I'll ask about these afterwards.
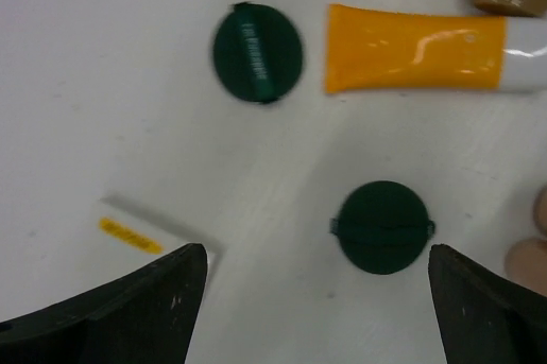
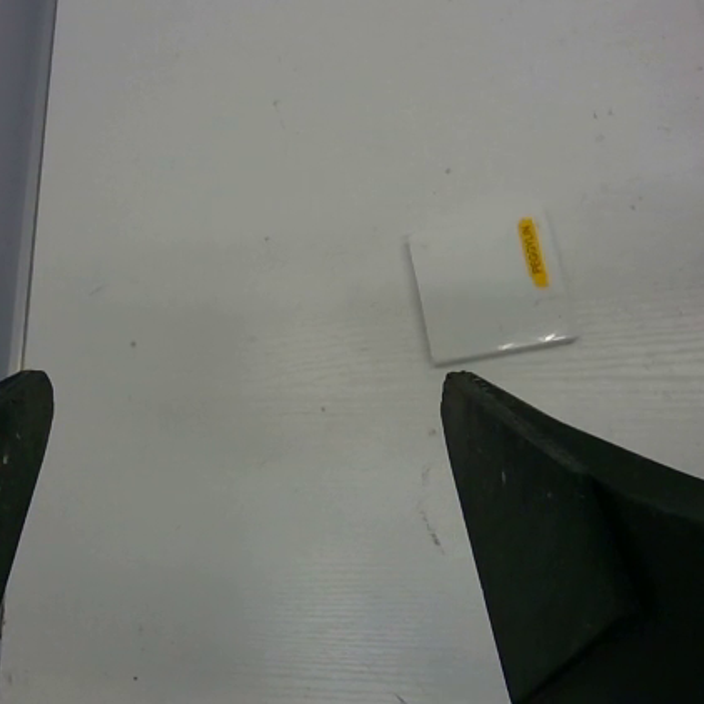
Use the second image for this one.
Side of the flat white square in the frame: right.
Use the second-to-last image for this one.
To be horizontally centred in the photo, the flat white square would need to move right.
